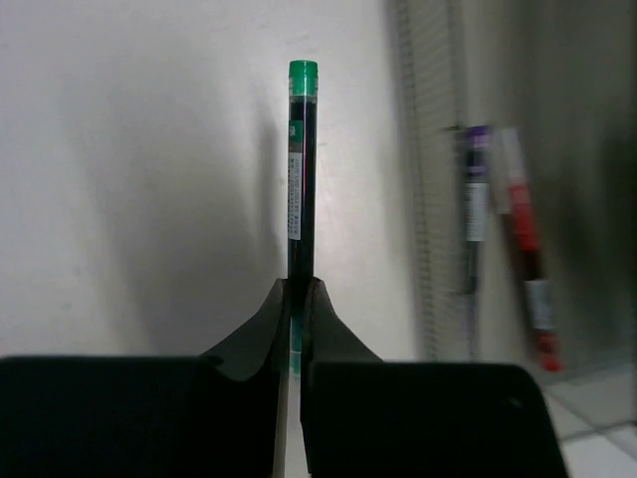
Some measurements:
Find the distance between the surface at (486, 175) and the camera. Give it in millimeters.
Approx. 212 mm
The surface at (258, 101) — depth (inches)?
Approx. 7.5 in
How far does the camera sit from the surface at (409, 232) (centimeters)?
Approx. 21.5 cm
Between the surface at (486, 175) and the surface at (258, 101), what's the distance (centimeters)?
Approx. 12.7 cm
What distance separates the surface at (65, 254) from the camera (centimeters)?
Approx. 18.6 cm
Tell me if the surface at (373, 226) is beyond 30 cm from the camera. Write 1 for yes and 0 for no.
0
